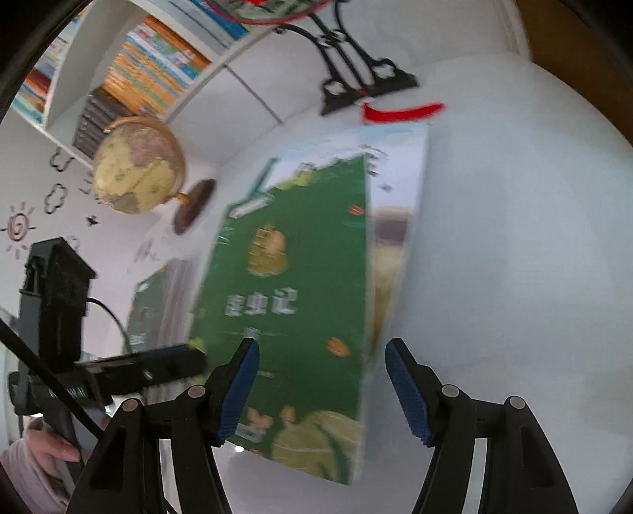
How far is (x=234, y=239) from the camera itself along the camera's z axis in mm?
217

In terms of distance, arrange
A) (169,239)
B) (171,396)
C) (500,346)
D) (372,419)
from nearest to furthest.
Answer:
(500,346) → (372,419) → (171,396) → (169,239)

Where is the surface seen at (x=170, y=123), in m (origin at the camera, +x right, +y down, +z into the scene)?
(-0.316, -0.330, 0.366)

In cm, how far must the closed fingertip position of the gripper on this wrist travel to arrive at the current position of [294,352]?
1.7

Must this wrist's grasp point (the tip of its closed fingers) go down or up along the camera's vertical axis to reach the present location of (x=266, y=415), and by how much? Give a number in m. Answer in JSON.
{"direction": "down", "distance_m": 0.043}

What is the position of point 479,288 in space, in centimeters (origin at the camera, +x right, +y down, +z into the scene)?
(9.3, 0.5, 12.1)

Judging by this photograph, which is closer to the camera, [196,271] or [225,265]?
[225,265]

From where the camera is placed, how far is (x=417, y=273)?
147 mm

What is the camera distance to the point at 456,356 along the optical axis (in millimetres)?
114

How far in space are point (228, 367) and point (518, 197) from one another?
0.661 ft

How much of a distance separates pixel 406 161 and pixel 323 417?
0.578 ft

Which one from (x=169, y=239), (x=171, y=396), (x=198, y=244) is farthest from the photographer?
(x=169, y=239)

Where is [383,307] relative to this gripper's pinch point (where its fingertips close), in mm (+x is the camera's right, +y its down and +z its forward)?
(34, -21, 1)

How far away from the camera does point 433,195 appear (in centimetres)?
16.2

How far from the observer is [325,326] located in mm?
131

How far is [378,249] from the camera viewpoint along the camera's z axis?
14.1cm

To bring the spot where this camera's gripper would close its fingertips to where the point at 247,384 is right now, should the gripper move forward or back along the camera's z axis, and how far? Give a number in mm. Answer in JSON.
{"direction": "back", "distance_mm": 34}

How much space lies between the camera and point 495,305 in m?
0.11

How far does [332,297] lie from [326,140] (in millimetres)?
177

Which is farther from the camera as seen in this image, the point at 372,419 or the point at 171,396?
the point at 171,396

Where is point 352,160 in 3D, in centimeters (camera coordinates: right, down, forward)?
(2.6, -9.6, 17.9)

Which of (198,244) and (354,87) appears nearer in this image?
(354,87)

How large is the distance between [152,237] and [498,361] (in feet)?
2.66

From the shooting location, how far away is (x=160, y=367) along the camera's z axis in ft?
0.36

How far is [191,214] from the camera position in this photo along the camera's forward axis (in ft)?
1.34

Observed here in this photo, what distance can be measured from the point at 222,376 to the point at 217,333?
0.344 ft

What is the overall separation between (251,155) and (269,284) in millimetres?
339
